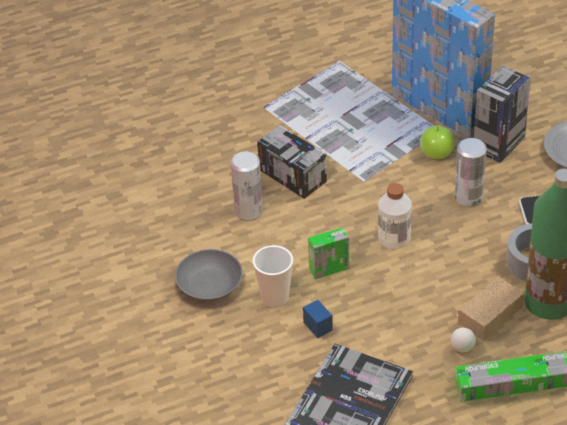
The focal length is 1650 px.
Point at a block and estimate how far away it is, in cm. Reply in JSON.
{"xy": [317, 319], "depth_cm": 286.8}
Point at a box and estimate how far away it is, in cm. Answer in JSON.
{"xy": [441, 58], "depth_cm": 316.2}
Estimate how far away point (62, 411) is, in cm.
279.7
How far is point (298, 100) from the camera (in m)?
3.34
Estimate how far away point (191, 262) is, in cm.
300.7
